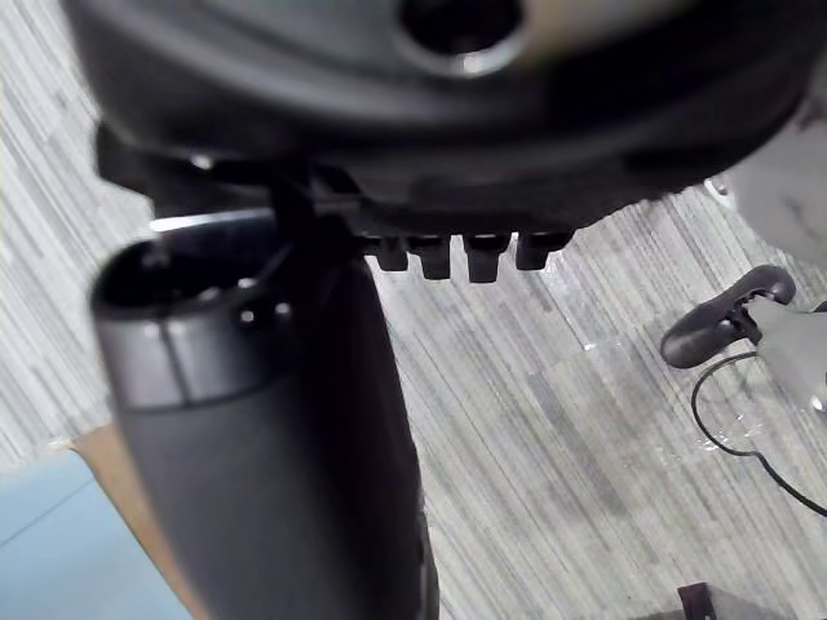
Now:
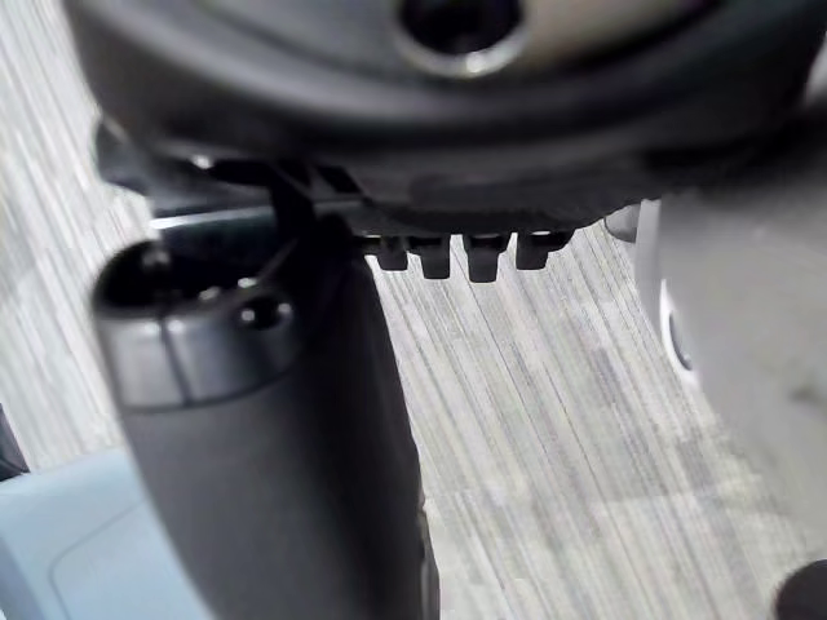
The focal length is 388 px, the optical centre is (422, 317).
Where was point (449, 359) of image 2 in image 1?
hidden
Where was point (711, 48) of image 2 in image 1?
on the gripper
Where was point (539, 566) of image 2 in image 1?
[445, 500]
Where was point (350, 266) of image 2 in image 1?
on the gripper
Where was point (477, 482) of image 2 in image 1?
hidden
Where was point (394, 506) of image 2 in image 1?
on the gripper
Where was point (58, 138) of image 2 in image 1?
out of view
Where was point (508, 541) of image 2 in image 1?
hidden
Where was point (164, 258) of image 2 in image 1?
on the gripper
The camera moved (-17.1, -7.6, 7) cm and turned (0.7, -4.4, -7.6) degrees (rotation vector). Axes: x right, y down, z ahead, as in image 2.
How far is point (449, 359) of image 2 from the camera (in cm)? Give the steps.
In image 1: hidden, so can't triangulate
Estimated depth ≈ 73.7 cm
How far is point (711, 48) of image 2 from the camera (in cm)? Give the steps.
In image 1: it moves with the camera, so can't triangulate
Estimated depth ≈ 4.2 cm
